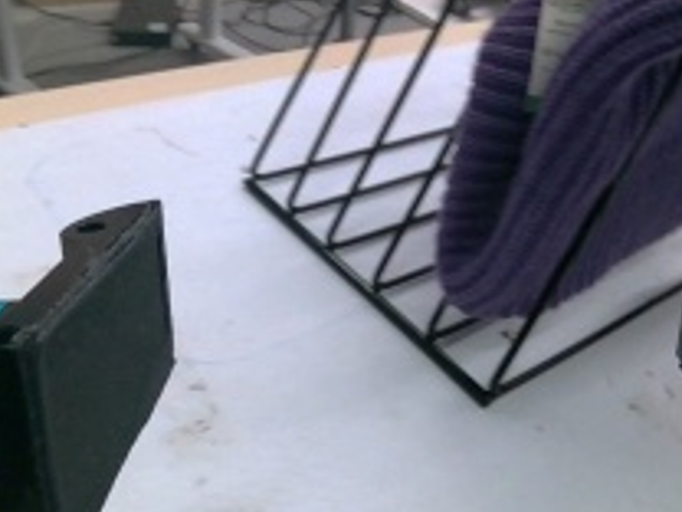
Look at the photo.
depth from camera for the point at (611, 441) Roughly 0.232 metres from the viewpoint.
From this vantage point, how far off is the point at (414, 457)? I'd say 0.222 metres.
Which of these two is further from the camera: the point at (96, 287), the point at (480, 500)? The farther one is the point at (480, 500).
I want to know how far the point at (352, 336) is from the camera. The point at (352, 336) sits about 0.263 metres away.
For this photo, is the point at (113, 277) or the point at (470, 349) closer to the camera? It's the point at (113, 277).
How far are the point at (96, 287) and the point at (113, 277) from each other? I'd say 0.004 metres.
